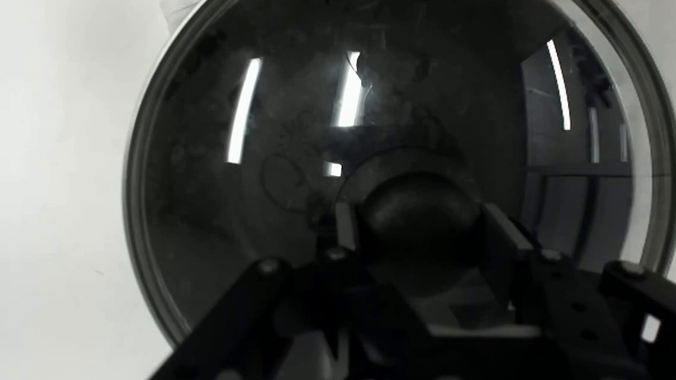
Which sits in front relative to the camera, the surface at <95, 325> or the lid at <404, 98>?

The lid at <404, 98>

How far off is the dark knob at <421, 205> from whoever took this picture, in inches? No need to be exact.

6 in

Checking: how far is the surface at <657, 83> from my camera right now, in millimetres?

198 mm

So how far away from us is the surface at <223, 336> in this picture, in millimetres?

93 mm

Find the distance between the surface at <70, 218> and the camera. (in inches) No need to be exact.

13 in

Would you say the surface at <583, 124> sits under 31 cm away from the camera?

Yes

